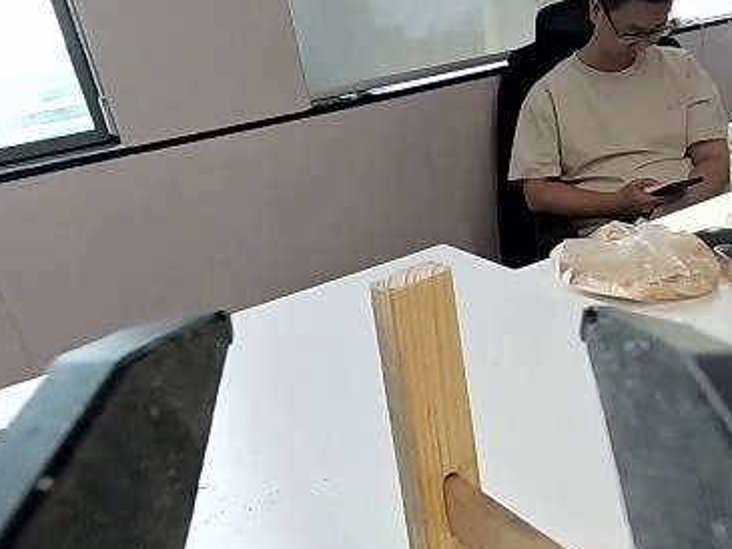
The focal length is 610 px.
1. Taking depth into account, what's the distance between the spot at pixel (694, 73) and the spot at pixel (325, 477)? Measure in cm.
around 129.8cm
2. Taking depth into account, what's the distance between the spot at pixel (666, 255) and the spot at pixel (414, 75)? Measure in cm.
around 122.8cm
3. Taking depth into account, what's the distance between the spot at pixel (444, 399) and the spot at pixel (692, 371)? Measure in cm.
around 13.9cm
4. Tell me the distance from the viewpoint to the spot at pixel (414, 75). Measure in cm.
around 176.9cm
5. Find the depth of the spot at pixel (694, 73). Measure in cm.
around 133.7cm
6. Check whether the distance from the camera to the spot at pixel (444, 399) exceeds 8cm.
yes
